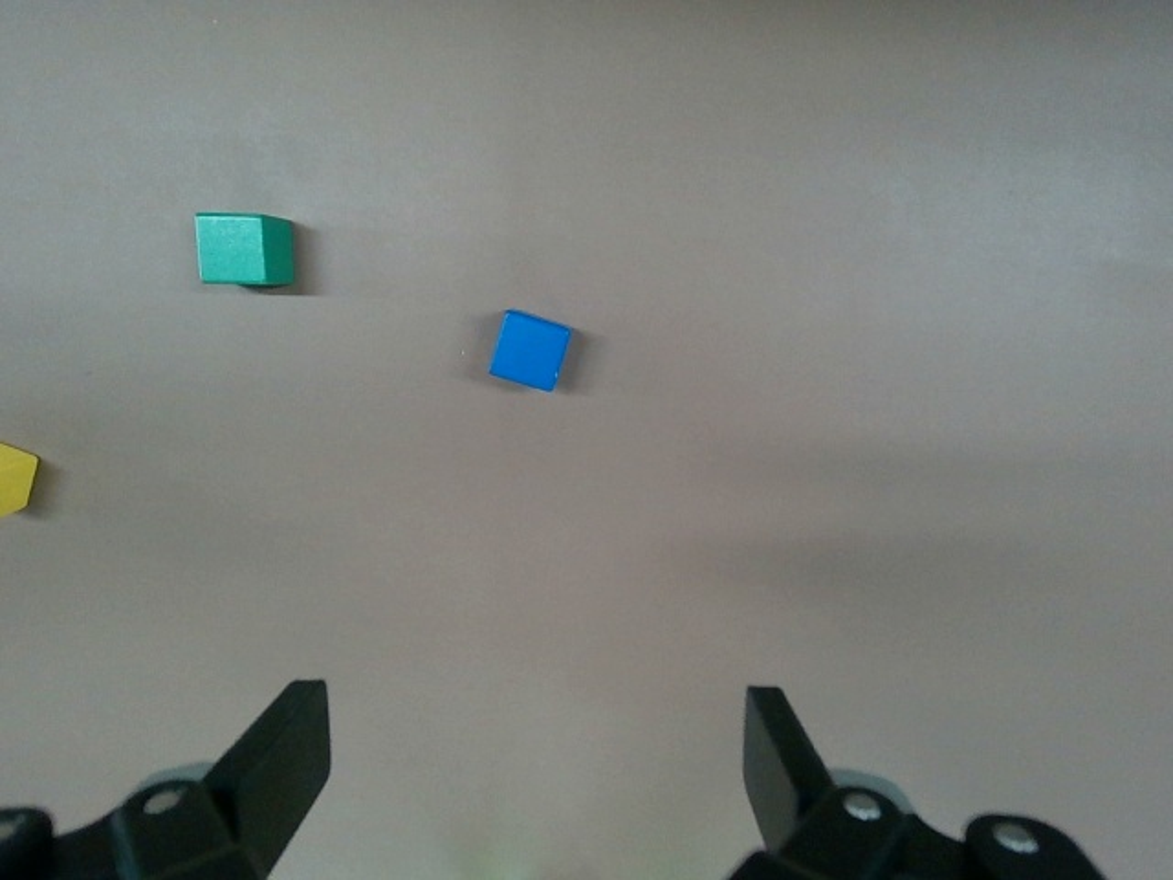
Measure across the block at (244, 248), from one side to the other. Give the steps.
Real size ≈ 4.9 cm
Edge pixels: (244, 215), (244, 285)
Size in the image = 285 - 215 = 70 px
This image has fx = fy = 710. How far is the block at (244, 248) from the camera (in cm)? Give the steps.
Distance = focal length * real size / size in the image = 710 * 4.9 / 70 = 49.7 cm
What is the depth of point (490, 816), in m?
0.66
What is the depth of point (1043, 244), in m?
0.56
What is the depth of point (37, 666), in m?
0.63
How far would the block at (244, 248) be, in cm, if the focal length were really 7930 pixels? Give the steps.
Distance = focal length * real size / size in the image = 7930 * 4.9 / 70 = 555.1 cm
